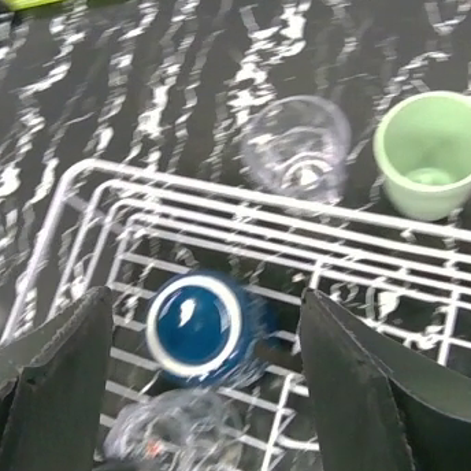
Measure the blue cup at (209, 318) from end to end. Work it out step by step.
Physical size: about 8.2 cm
Endpoints: (208, 386), (211, 271)
Size in pixels = sqrt((211 - 208)^2 + (386 - 271)^2) = 115 px
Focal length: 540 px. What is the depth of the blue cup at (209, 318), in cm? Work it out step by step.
Depth = focal length * physical size / size in pixels = 540 * 8.2 / 115 = 38.5 cm
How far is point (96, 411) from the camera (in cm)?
13.2
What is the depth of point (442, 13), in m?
0.52
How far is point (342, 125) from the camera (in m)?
0.52
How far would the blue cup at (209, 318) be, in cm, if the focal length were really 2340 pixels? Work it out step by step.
Depth = focal length * physical size / size in pixels = 2340 * 8.2 / 115 = 166.9 cm
